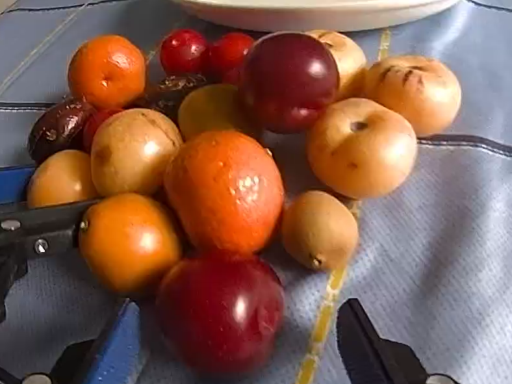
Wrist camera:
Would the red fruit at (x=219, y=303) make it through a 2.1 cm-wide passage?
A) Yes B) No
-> B)
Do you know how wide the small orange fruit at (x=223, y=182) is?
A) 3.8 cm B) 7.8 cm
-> A)
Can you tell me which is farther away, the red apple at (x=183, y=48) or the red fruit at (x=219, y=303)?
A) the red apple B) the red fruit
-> A)
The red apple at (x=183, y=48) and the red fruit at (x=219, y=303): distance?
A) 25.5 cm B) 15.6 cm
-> B)
